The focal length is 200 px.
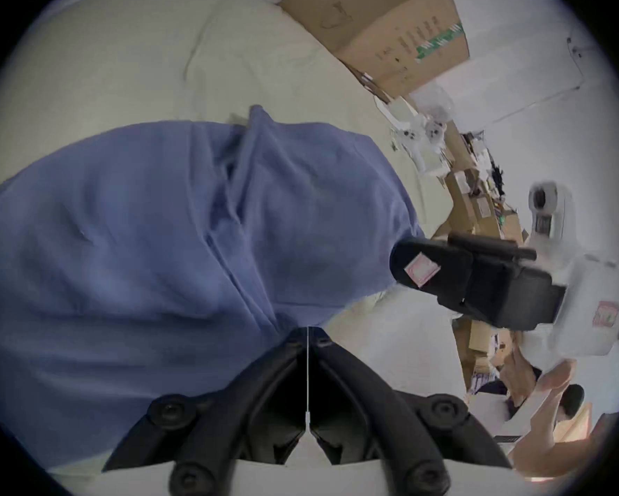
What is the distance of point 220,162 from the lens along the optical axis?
123 millimetres

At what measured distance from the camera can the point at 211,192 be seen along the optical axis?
11.5cm

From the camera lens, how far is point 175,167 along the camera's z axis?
99 millimetres

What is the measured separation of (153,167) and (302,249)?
0.392 feet

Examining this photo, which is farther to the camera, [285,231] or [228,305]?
[285,231]

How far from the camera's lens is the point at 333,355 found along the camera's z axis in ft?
0.25

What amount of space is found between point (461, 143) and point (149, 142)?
5.573ft

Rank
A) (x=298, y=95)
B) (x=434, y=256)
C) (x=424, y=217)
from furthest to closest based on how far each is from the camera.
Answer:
(x=424, y=217) → (x=298, y=95) → (x=434, y=256)

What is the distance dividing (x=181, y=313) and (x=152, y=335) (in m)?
0.02

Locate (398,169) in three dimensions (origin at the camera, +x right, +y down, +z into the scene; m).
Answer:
(0.171, -0.150, 0.339)

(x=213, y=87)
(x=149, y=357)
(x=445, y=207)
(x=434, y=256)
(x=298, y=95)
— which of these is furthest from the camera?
(x=445, y=207)

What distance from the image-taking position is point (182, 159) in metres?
0.10

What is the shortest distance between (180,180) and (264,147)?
6.9 centimetres

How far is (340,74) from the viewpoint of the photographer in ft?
1.16

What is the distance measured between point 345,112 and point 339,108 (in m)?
0.01

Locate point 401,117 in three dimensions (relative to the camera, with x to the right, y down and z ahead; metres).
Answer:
(0.293, -0.412, 0.499)

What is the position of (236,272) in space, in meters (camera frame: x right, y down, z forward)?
(-0.047, 0.016, 0.121)

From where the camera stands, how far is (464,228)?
0.79 metres

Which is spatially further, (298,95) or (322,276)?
(298,95)

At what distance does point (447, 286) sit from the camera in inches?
4.05

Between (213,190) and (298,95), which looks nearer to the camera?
(213,190)

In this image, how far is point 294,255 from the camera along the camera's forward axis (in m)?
0.15

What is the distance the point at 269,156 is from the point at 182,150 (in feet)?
0.21
